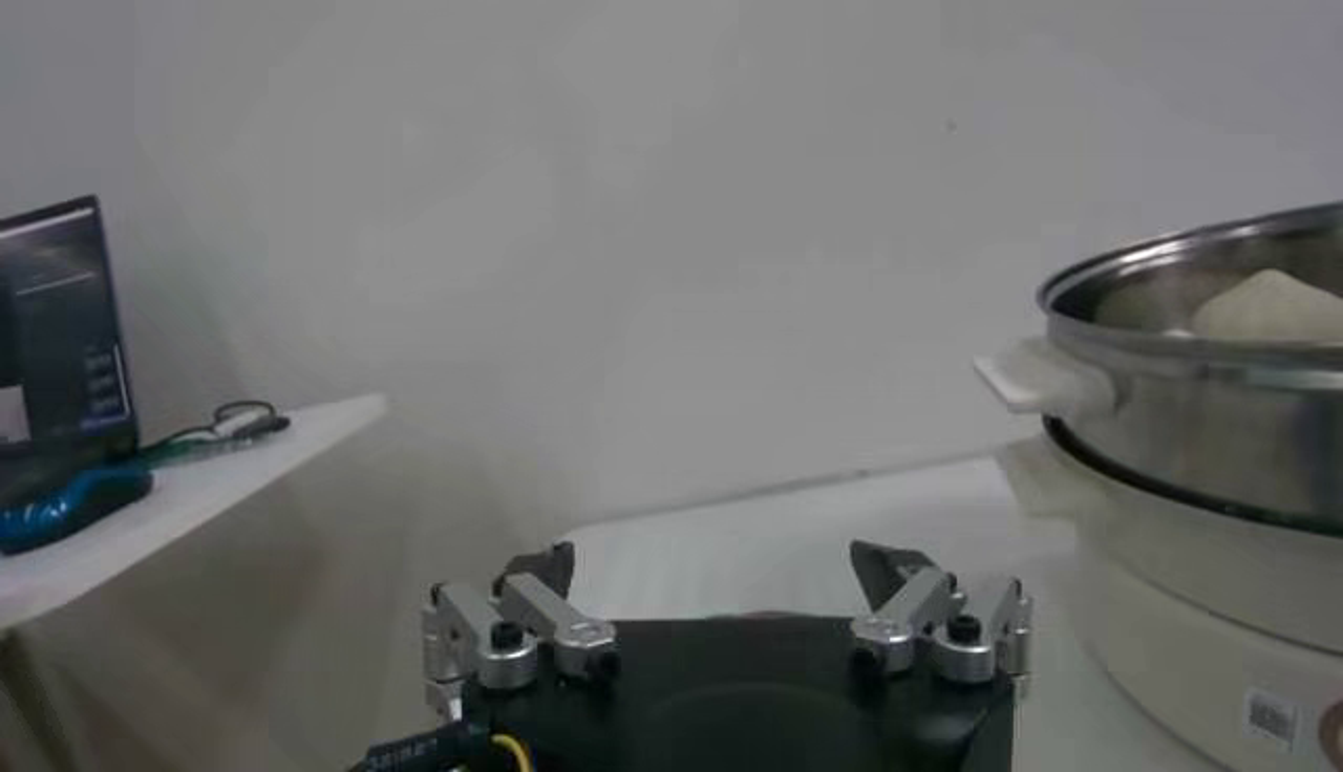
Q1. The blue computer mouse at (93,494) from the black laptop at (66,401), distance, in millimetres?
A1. 352

